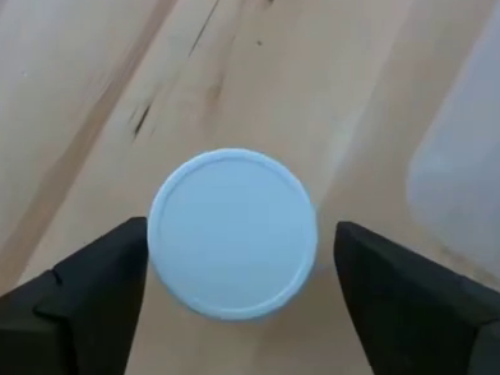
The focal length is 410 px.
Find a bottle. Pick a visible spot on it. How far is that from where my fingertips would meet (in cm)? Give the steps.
Where the fingertips would meet: pixel (249, 243), depth ≈ 11.0 cm
Bottle: pixel (234, 234), depth ≈ 8.2 cm
Ahead = object depth - fingertip depth = 8.2 - 11.0 = -2.8 cm
Right of the fingertips ≈ -0.6 cm
Down from the fingertips ≈ -0.7 cm
Straight-line distance = √(ahead² + right² + down²) = √((-2.8)² + (-0.6)² + (-0.7)²) = 2.9 cm
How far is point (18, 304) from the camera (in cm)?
6.2
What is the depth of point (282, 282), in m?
0.081
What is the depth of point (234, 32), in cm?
16.8
